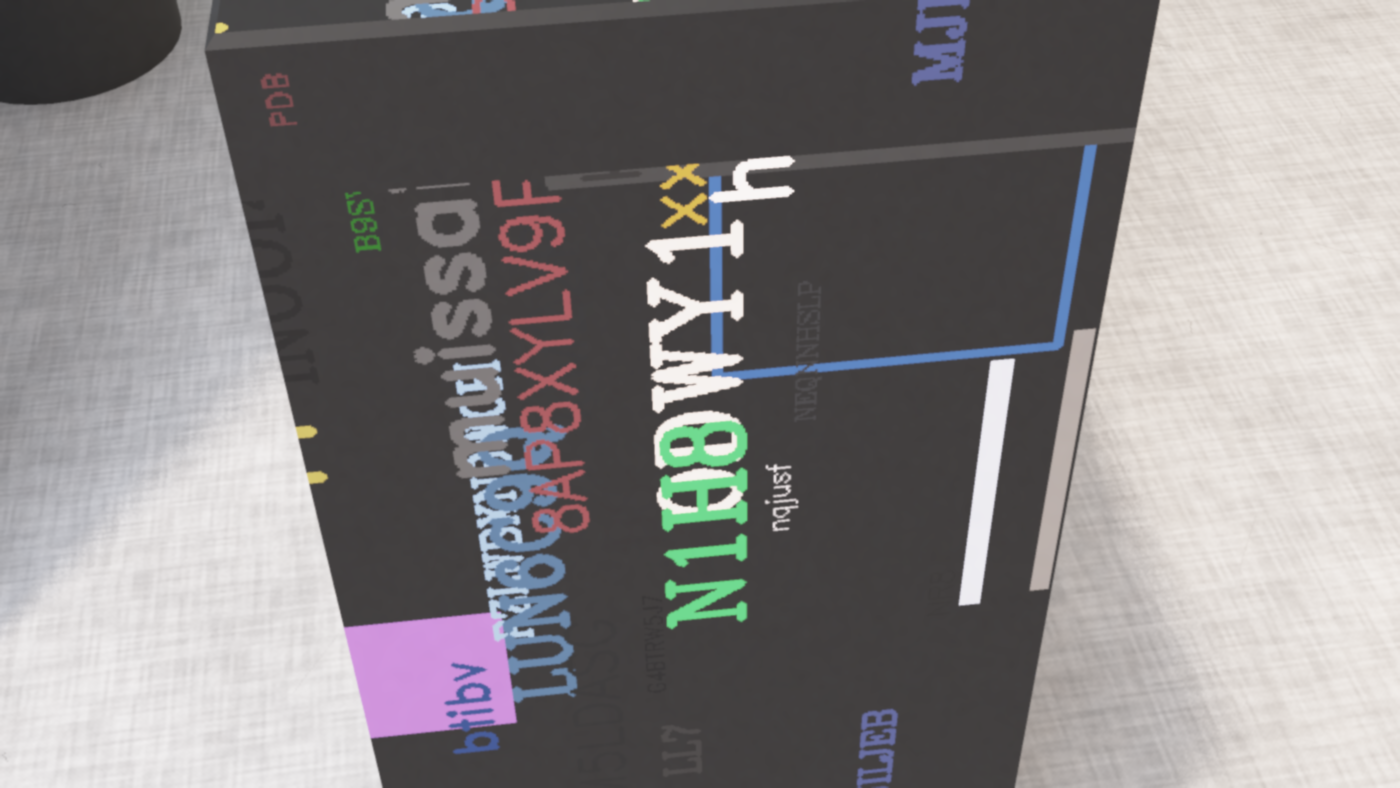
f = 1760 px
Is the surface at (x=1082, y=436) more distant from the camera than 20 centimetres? yes
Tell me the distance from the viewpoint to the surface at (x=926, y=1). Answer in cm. 12.1
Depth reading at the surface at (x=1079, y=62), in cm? 12.6
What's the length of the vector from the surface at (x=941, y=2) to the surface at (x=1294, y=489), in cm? 23.9
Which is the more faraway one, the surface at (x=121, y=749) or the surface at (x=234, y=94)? surface at (x=121, y=749)
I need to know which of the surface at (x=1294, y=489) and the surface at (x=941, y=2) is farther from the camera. surface at (x=1294, y=489)
